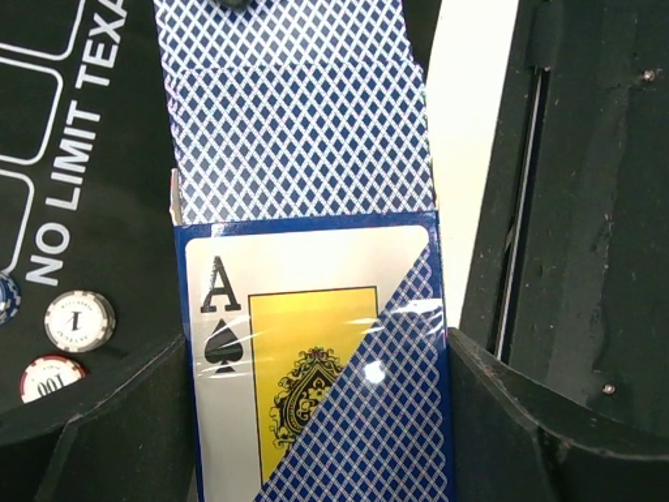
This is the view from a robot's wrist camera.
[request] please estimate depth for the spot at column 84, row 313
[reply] 33.4cm.
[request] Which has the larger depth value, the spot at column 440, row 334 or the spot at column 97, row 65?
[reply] The spot at column 97, row 65.
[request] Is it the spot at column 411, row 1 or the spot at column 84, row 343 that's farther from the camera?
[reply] The spot at column 411, row 1.
